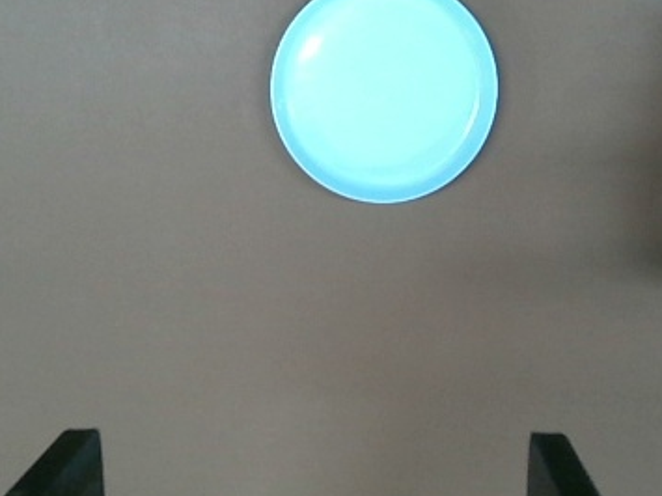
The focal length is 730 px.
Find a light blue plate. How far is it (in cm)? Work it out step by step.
Location: (385, 81)
Opposite edges: (271, 88), (496, 88)
Apparent span = 496 − 271 = 225 px
Real span ≈ 18.6 cm
Depth = focal length × real span / apparent span = 730 × 18.6 / 225 = 60.3 cm
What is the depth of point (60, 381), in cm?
66.4
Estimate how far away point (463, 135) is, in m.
0.61
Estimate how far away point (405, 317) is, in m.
0.65
